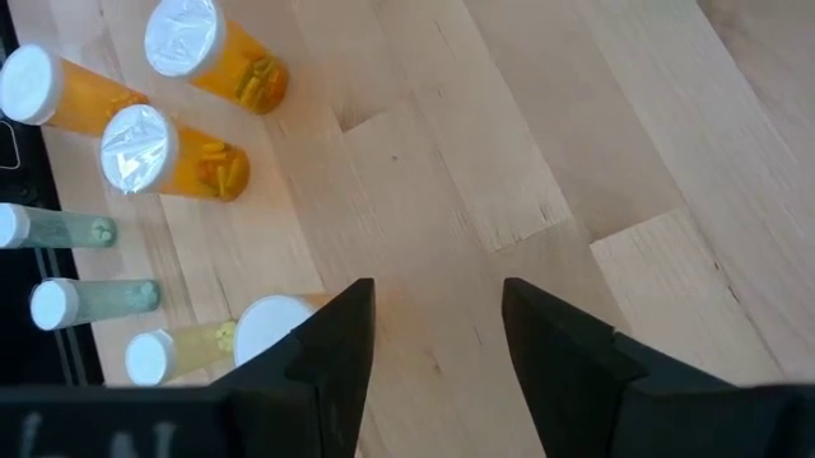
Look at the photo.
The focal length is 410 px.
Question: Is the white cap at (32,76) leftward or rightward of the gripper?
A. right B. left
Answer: B.

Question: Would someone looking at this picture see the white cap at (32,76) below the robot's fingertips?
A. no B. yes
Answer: A.

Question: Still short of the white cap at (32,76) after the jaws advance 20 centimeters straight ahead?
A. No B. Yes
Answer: A.

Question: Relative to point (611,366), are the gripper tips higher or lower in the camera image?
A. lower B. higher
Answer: B.

